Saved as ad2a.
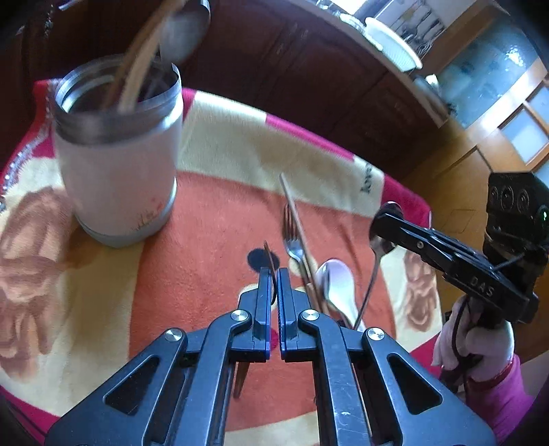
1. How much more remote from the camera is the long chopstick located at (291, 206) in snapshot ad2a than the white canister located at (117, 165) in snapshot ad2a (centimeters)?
Approx. 16 cm
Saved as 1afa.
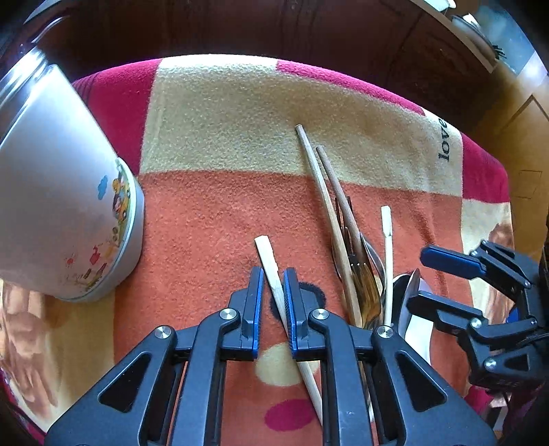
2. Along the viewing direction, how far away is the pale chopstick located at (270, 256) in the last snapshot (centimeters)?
Approx. 13 cm
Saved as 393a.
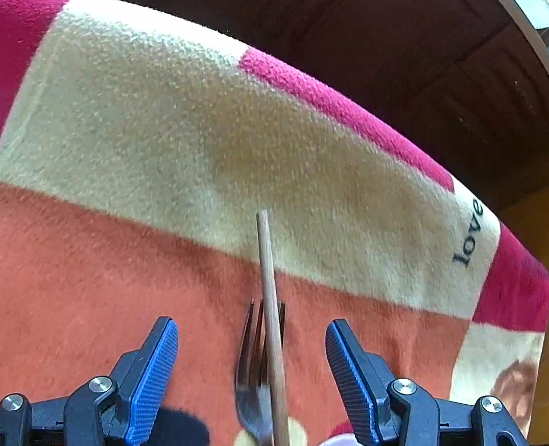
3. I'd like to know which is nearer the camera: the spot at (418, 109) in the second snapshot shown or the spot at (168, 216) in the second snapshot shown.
The spot at (168, 216) in the second snapshot shown
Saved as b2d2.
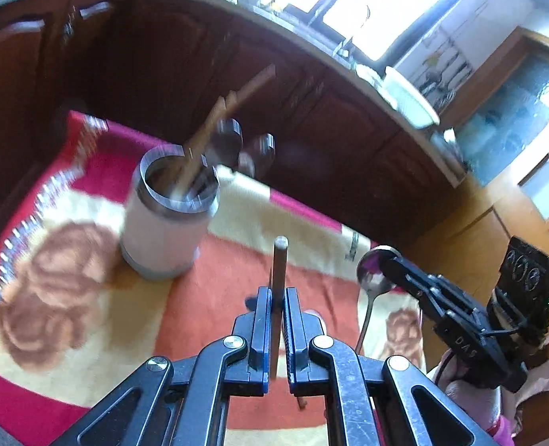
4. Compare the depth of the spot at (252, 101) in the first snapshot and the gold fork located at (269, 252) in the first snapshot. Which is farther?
The spot at (252, 101) in the first snapshot
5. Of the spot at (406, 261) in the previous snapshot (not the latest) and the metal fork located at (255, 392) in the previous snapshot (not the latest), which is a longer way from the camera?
The spot at (406, 261) in the previous snapshot (not the latest)
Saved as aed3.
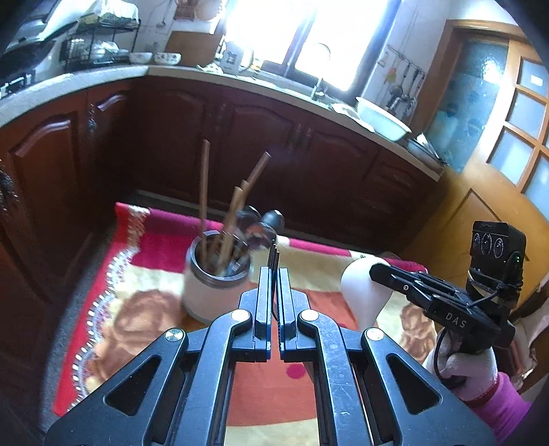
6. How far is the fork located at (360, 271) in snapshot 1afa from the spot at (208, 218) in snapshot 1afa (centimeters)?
Approx. 10 cm
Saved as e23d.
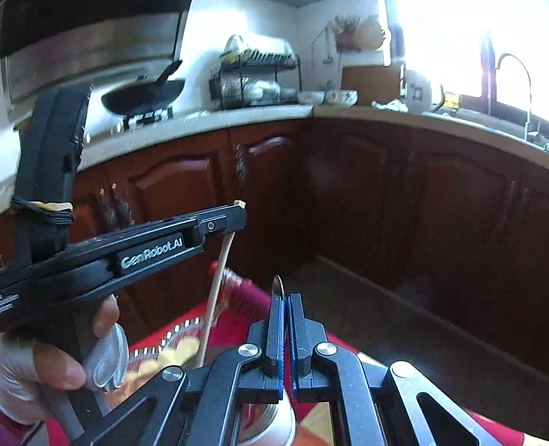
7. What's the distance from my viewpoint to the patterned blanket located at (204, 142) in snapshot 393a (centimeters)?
Approx. 14 cm
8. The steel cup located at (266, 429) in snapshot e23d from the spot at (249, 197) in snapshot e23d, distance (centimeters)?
Approx. 78 cm
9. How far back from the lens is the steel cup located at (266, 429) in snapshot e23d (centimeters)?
Approx. 12 cm
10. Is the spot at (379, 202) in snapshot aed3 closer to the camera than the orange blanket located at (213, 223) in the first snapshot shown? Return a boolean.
False
